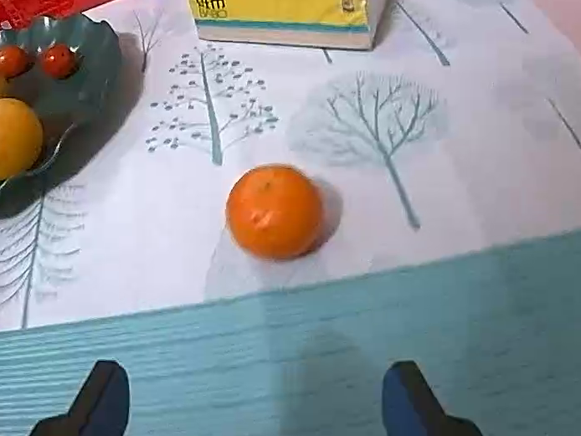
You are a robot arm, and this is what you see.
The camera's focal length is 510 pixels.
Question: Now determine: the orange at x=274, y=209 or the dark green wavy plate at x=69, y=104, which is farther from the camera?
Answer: dark green wavy plate

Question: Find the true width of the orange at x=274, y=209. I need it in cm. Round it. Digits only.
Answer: 4

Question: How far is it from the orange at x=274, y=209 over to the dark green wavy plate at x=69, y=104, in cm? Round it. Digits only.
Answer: 21

